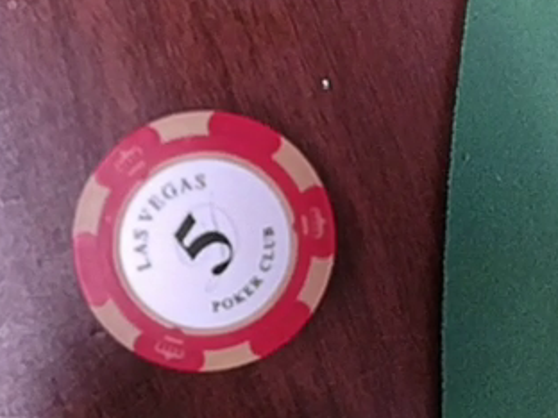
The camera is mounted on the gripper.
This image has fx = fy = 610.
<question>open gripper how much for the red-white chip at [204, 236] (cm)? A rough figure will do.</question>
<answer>4 cm.</answer>
